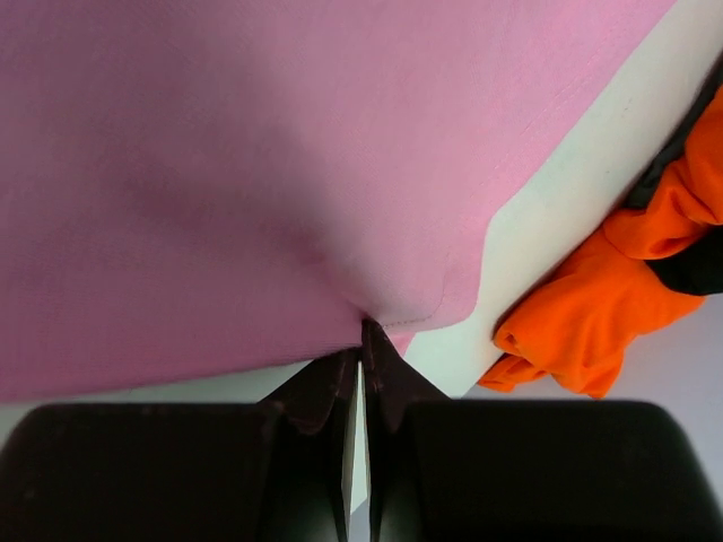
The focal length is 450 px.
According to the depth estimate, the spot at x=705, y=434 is 34 centimetres from the camera.
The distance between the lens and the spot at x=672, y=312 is 29 centimetres.
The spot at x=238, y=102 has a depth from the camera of 8 centimetres.
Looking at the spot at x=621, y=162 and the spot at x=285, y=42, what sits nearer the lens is the spot at x=285, y=42.
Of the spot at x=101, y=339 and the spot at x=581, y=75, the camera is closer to the spot at x=101, y=339.
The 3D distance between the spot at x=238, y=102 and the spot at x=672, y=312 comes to 32 centimetres.
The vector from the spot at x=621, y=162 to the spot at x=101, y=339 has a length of 24 centimetres.
